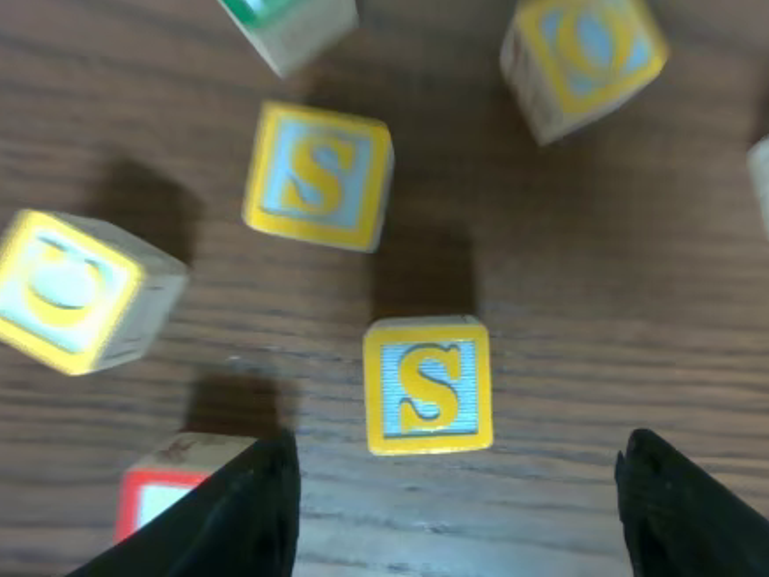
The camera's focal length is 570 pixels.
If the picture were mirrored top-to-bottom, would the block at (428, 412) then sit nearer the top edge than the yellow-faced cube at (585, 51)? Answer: Yes
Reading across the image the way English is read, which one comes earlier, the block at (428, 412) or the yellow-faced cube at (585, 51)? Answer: The block
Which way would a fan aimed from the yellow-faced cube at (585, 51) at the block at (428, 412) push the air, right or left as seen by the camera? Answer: Left
